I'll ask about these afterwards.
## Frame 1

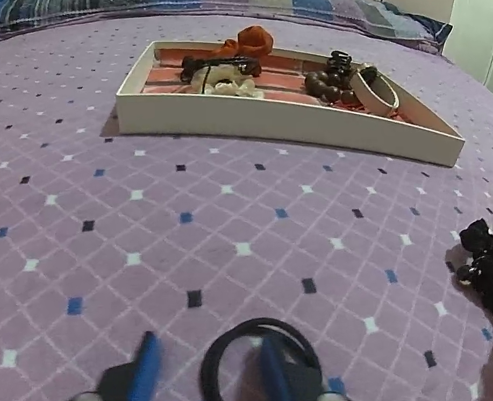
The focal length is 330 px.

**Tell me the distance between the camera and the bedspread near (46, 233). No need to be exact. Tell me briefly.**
15 cm or so.

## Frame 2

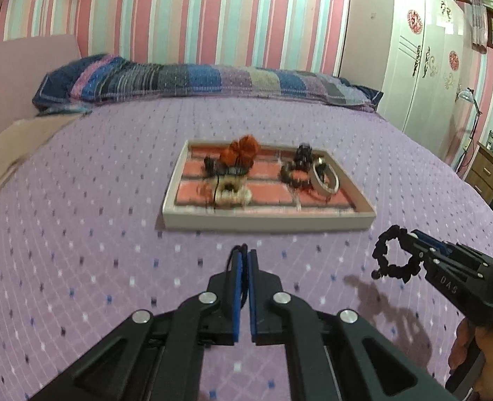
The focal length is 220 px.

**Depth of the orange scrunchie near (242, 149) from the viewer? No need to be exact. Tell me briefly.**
40 cm or so.

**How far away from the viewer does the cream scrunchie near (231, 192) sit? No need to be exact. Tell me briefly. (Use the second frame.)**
Somewhere near 33 cm.

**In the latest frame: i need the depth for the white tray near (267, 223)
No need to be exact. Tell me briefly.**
Roughly 29 cm from the viewpoint.

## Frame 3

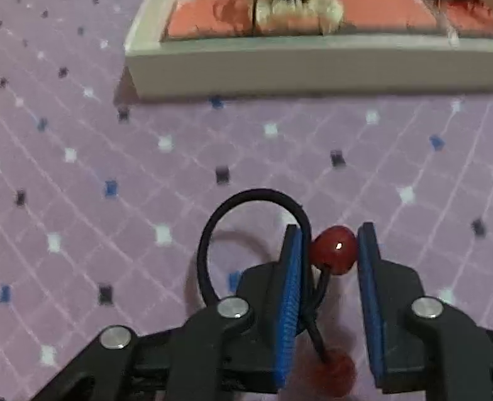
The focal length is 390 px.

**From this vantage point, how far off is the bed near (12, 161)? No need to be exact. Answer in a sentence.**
It's 19 cm away.

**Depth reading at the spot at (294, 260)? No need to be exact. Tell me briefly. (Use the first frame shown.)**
Around 16 cm.

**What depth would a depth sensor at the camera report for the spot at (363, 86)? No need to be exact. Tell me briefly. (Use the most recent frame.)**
About 20 cm from the camera.

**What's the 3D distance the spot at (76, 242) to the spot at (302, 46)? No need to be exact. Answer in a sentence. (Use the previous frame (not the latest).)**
That's roughly 196 cm.

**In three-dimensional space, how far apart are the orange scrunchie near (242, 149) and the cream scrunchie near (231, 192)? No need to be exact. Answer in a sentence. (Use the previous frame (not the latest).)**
It comes to 12 cm.

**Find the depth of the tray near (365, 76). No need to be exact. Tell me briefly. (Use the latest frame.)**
Roughly 19 cm.

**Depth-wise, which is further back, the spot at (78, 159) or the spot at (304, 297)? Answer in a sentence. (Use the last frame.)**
I think the spot at (78, 159).

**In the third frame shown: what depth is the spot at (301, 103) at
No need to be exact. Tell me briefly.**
20 cm from the camera.

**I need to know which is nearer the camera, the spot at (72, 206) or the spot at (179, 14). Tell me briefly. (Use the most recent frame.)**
The spot at (72, 206), by the look of it.

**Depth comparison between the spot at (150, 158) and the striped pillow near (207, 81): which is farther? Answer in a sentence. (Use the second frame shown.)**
That's the striped pillow near (207, 81).

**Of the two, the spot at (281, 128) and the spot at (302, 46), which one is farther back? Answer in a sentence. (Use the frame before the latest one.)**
The spot at (302, 46) is deeper.

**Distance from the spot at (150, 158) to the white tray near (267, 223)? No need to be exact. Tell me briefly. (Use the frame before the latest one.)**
Straight line: 31 cm.

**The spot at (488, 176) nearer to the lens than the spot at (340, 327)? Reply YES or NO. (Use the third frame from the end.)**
NO

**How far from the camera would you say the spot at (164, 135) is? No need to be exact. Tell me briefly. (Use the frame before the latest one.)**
Around 55 cm.

